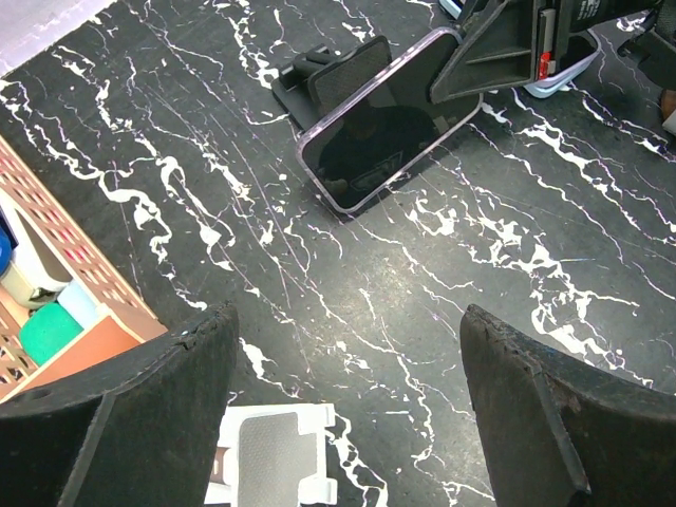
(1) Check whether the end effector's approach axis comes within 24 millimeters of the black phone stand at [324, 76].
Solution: No
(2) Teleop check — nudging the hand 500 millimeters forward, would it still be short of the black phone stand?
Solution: No
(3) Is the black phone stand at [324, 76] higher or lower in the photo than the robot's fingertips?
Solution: Higher
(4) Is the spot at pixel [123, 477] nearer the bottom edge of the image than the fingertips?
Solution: Yes
